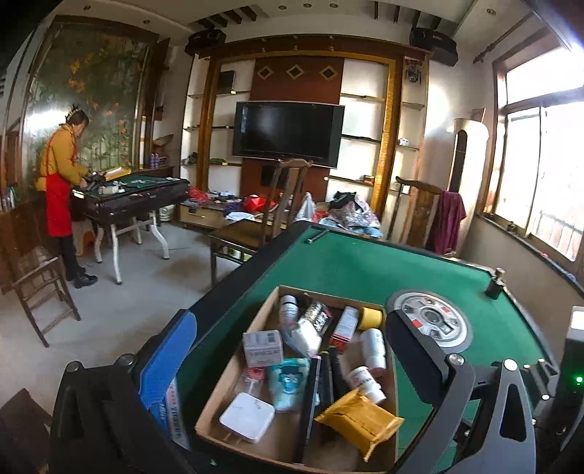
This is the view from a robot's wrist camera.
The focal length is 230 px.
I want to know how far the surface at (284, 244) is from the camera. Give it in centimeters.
About 67.5 cm from the camera.
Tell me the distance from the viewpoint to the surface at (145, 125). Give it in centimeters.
243.1 cm.
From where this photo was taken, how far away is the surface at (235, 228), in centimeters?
About 148.9 cm from the camera.
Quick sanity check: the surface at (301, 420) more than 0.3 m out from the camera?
Nope.
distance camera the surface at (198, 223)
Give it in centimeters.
Roughly 254.1 cm from the viewpoint.
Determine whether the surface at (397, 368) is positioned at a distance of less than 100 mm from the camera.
Nope.
